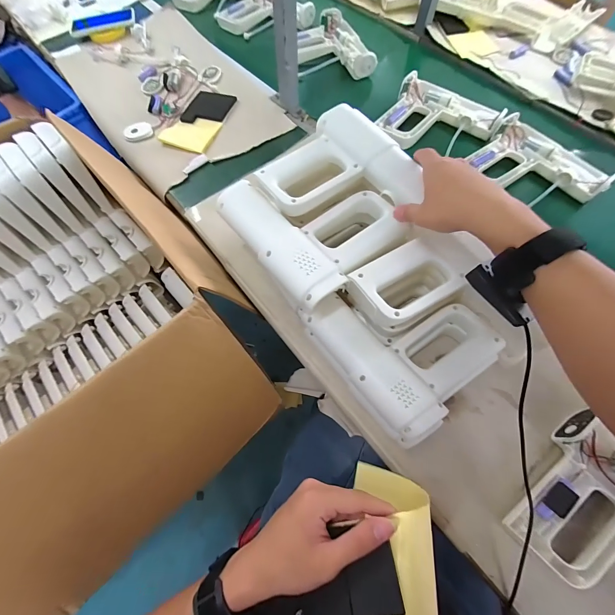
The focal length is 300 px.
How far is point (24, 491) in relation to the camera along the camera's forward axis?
32.2cm

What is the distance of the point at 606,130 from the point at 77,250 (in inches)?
40.45

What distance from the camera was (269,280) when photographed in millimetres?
466

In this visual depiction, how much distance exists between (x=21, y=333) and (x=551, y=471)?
77.7cm

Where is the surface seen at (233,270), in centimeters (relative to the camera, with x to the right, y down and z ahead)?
(-12.2, -6.1, 50.3)

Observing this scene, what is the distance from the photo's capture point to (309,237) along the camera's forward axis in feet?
1.29

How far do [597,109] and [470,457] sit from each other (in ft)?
2.48

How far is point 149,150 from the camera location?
24.80 inches

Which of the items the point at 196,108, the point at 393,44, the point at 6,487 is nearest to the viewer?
the point at 6,487

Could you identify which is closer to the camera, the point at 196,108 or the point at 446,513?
the point at 446,513

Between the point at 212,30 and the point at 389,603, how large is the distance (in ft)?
4.04

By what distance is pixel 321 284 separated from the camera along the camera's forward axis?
1.166 feet

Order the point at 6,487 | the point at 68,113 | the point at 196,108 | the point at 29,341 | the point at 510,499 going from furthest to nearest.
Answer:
the point at 68,113 > the point at 196,108 > the point at 29,341 > the point at 510,499 > the point at 6,487

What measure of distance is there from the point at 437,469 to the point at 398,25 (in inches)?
40.57

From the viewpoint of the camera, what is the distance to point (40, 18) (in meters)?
0.85

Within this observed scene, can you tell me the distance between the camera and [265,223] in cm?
38.4

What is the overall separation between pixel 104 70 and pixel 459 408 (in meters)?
1.05

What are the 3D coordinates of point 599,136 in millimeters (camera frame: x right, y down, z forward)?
(586, -343, 609)

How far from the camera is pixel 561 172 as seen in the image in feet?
1.77

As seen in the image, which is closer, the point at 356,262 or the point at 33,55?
the point at 356,262

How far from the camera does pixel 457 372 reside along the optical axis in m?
0.39

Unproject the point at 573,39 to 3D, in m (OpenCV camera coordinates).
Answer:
(0.618, -0.622, 0.703)

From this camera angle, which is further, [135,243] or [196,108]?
[196,108]
